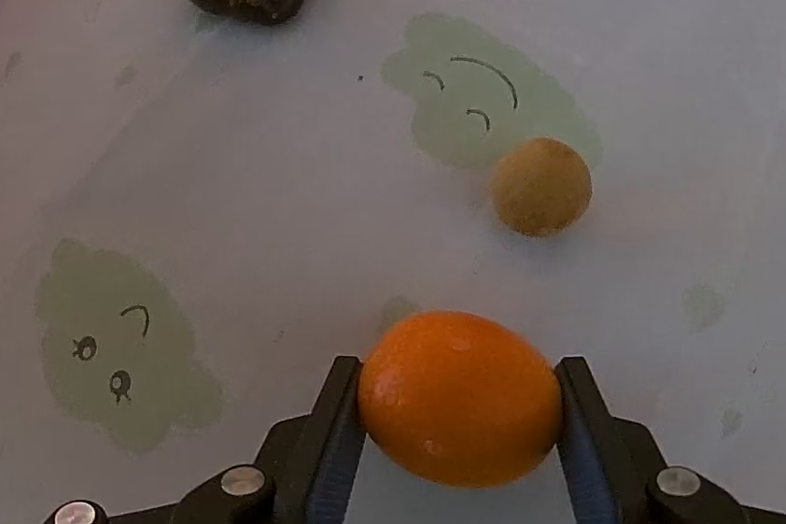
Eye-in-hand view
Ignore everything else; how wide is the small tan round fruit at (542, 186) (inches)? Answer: 1.0
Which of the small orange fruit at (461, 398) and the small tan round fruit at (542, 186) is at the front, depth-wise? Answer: small orange fruit
